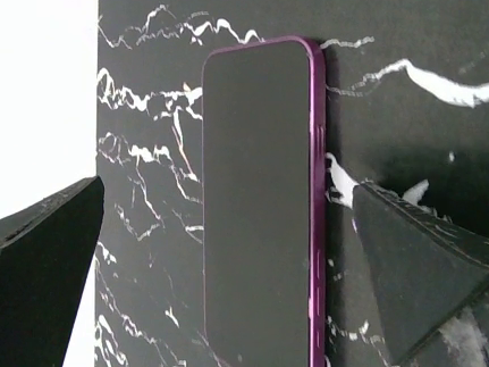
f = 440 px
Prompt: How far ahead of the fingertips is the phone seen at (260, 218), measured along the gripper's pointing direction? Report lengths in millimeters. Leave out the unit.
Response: 14

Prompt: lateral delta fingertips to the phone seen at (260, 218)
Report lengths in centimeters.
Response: right by 1.4

